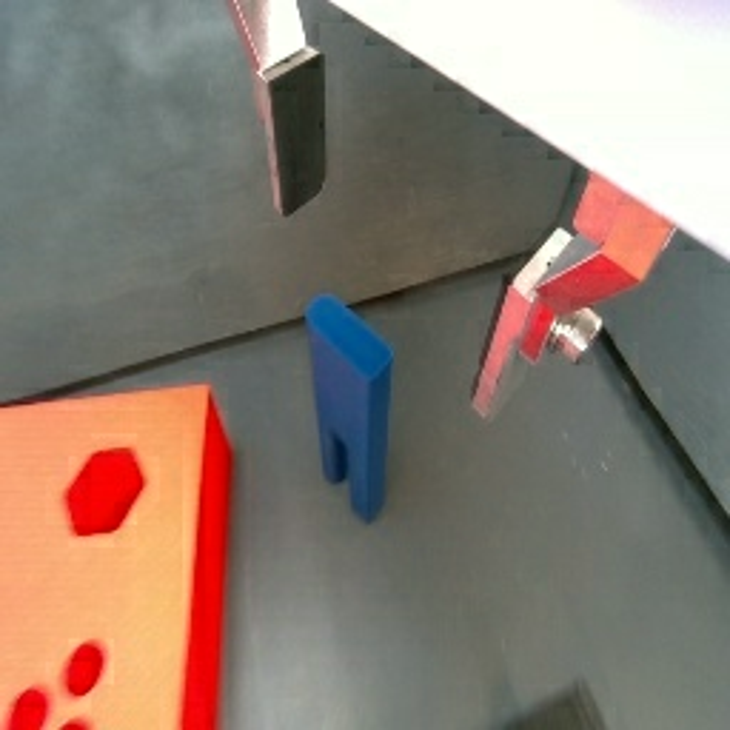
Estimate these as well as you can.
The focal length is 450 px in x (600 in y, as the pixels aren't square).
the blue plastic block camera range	17.1 cm.
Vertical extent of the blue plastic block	10.0 cm.
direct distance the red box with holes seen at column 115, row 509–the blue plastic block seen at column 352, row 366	15.2 cm.
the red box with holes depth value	23.4 cm.
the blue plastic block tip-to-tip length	9.5 cm.
